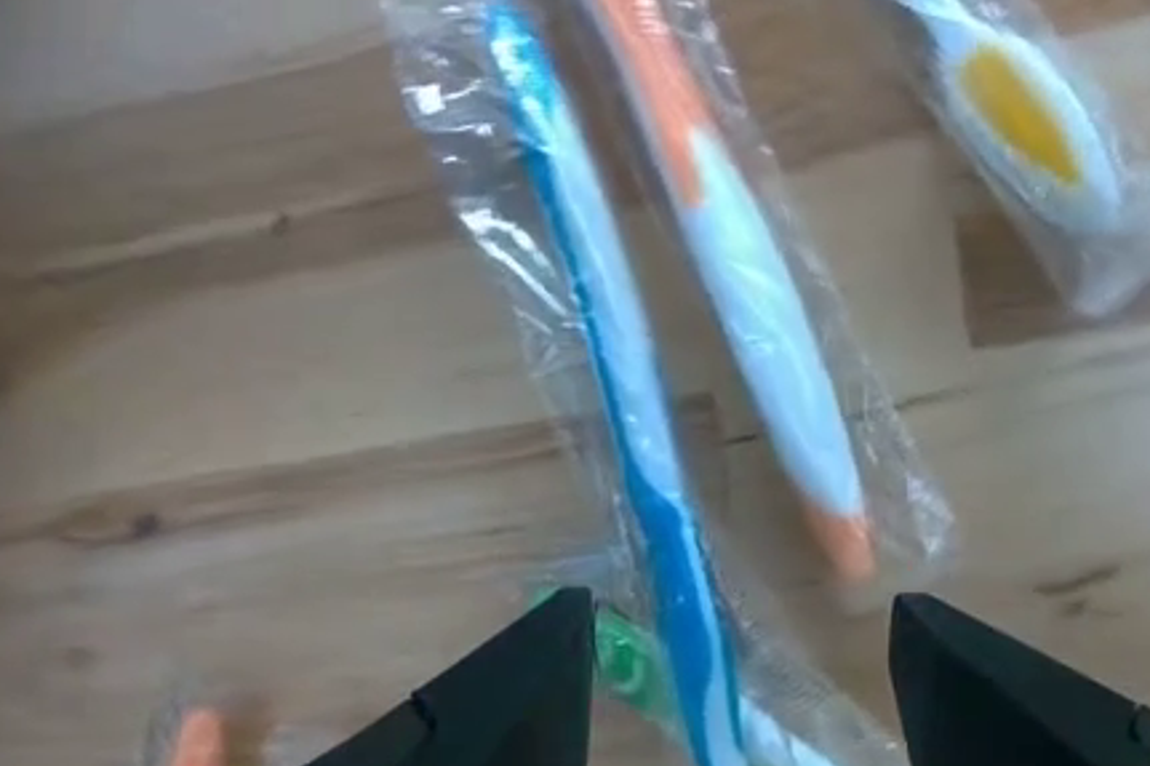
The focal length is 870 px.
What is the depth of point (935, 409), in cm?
13.3
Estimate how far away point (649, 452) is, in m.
0.12
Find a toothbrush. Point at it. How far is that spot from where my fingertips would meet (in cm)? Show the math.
Where the fingertips would meet: pixel (736, 633), depth ≈ 11.0 cm
Toothbrush: pixel (753, 297), depth ≈ 12.8 cm
Forward = object depth − fingertip depth = 12.8 − 11.0 = 1.8 cm
Right of the fingertips ≈ 0.4 cm
Down from the fingertips ≈ -4.6 cm
Total distance = √(forward² + right² + down²) = √(1.8² + 0.4² + (-4.6)²) = 5.0 cm
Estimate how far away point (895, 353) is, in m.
0.13
